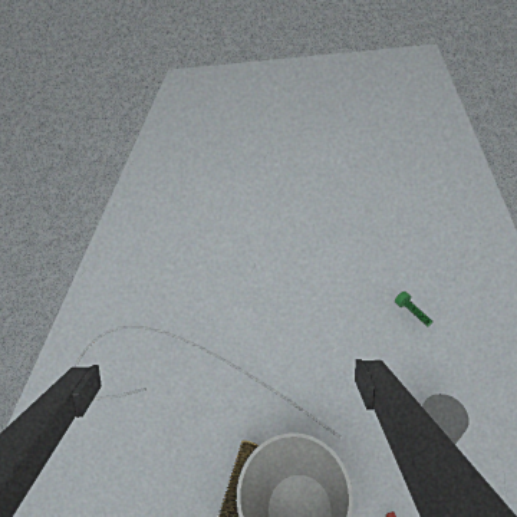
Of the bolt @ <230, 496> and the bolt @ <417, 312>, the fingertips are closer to the bolt @ <230, 496>.
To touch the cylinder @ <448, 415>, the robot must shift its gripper seventeen centimetres to the right, fifteen centimetres down and seventeen centimetres forward.
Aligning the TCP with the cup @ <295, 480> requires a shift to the right.
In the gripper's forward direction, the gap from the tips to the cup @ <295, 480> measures twenty centimetres.
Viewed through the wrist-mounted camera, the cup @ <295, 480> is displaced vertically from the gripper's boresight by twenty-four centimetres down.
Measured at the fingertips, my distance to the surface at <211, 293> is forty-two centimetres.
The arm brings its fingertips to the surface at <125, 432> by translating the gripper thirteen centimetres to the left, twenty-three centimetres down and twenty-six centimetres forward.
